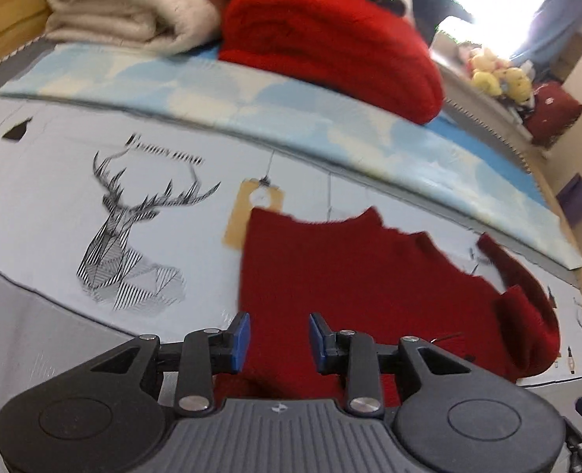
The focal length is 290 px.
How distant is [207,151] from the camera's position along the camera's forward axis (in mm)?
406

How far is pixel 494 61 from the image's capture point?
3.094ft

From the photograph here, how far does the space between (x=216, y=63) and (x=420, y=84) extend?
47.3 cm

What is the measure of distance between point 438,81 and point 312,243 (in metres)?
0.56

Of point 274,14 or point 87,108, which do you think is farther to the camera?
point 274,14

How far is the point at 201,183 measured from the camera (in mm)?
368

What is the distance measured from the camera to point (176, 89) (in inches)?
18.63

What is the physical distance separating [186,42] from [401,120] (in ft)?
1.76

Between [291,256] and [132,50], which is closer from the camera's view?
[291,256]

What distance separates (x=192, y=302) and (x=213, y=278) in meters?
0.04

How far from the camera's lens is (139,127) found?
1.287ft

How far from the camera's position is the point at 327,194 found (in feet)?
1.43

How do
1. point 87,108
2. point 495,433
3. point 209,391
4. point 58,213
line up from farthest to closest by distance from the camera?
point 87,108 > point 58,213 > point 209,391 > point 495,433

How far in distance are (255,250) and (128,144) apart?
25.8 centimetres

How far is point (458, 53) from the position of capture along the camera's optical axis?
50.13 inches

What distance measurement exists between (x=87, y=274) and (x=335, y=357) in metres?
0.28

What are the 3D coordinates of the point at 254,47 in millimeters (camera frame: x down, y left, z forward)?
(-434, 81, 569)

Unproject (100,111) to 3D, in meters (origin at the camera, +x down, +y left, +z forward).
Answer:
(-0.216, 0.321, 0.389)

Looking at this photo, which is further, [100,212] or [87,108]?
[87,108]

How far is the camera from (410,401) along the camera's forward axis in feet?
0.19

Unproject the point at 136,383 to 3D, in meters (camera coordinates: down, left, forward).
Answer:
(0.038, 0.040, 0.061)

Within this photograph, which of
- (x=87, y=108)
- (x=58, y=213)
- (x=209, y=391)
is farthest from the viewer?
(x=87, y=108)

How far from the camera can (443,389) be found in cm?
6.0
